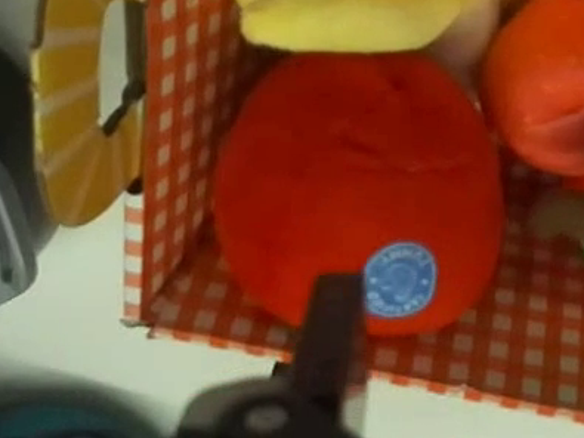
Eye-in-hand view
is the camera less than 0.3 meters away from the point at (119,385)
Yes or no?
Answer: No.
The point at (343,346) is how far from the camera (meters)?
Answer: 0.135 meters.
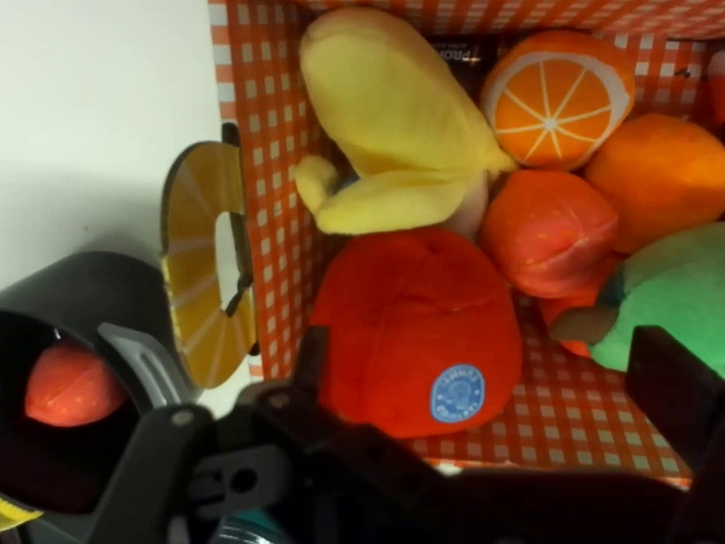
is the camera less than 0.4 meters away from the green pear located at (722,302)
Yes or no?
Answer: Yes.
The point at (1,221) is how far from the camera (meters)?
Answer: 0.307 meters.
